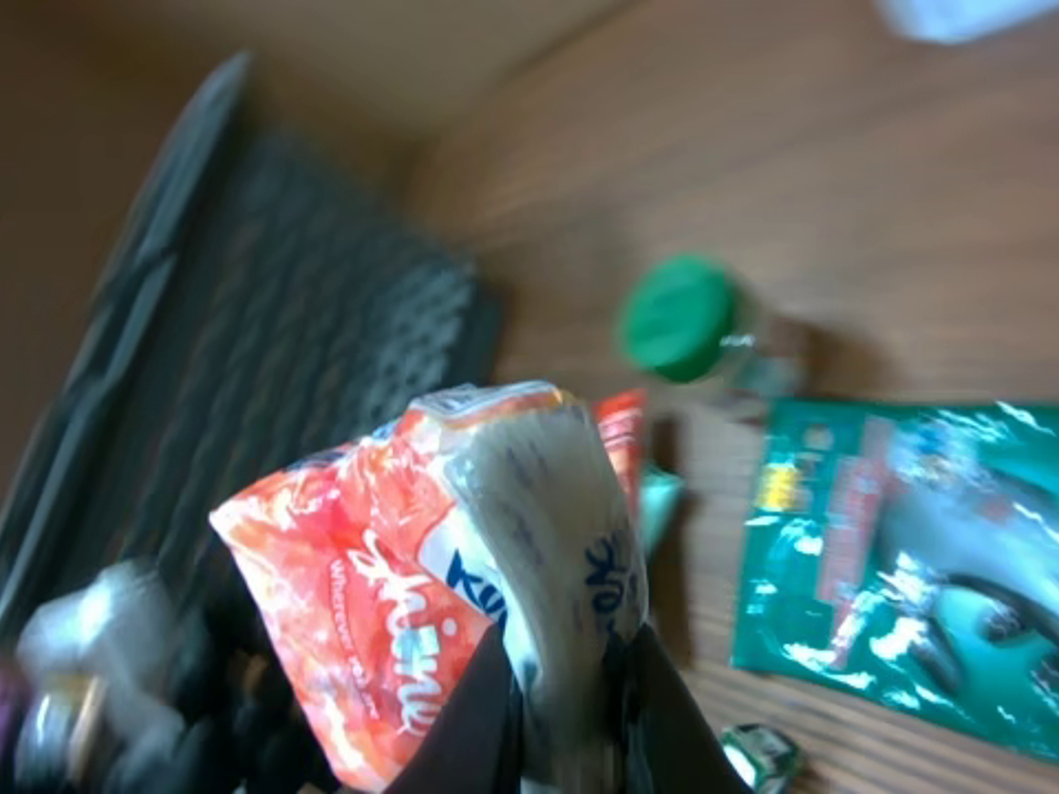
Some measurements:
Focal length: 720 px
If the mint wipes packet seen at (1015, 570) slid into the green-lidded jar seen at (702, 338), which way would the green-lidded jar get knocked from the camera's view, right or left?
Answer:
left
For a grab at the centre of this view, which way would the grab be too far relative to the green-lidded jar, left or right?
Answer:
left
